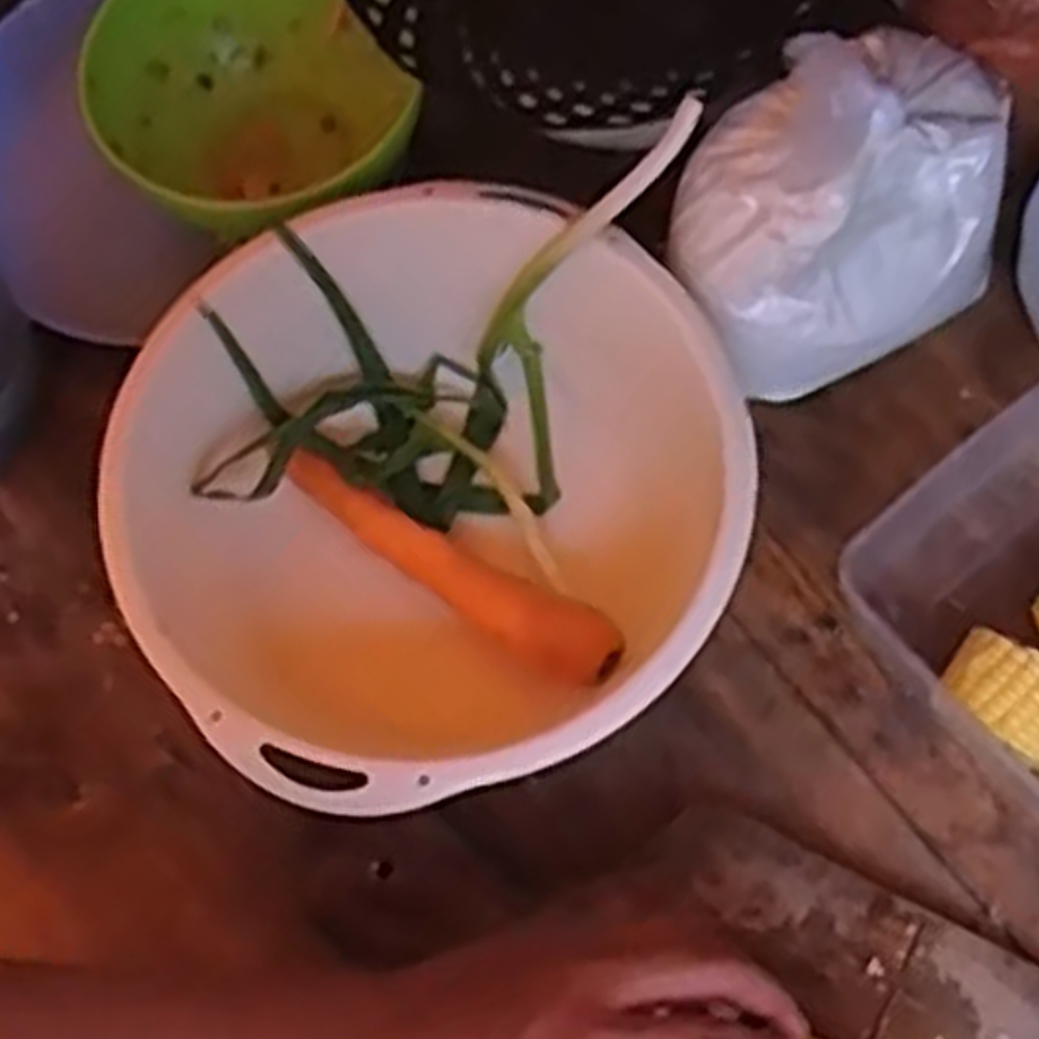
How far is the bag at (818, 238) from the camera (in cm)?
59.2
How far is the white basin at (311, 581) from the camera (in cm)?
58.4
